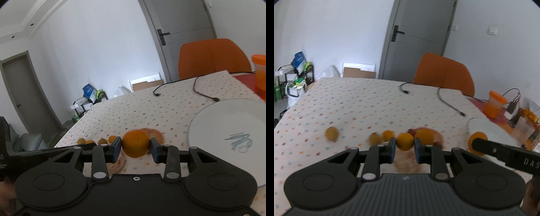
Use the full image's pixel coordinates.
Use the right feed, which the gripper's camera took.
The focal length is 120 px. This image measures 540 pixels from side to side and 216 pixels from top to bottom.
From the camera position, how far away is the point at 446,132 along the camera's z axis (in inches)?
12.32

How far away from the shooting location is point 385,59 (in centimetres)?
160.3

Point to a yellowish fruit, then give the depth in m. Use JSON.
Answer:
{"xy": [331, 133], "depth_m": 0.201}

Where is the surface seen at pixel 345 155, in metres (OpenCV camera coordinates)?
(-0.047, 0.034, 0.083)

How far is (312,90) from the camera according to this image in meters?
0.337

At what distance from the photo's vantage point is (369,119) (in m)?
0.293

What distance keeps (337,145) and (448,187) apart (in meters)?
0.217

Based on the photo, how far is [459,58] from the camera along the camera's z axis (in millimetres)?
1394

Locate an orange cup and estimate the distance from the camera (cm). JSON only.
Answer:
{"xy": [495, 104], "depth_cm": 46.7}

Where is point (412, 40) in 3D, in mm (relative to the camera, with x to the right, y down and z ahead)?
(85, -984, 1531)

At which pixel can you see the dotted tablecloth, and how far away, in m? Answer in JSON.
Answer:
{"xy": [357, 106], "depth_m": 0.323}

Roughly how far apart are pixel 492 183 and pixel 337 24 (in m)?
1.889

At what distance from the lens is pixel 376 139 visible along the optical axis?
0.723ft

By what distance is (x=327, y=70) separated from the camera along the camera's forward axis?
129.1 centimetres

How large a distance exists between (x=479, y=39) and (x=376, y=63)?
137.2 centimetres

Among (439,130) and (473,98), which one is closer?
(439,130)

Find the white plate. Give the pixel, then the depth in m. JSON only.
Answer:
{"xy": [490, 128], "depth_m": 0.342}

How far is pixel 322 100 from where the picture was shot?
1.000 ft

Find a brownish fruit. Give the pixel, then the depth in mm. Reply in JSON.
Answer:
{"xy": [374, 138], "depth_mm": 220}

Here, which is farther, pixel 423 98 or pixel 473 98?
pixel 473 98

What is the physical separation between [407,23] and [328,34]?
110.3 cm

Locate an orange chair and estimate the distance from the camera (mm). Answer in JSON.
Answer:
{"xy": [443, 74], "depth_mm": 819}

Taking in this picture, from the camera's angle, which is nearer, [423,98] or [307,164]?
[307,164]
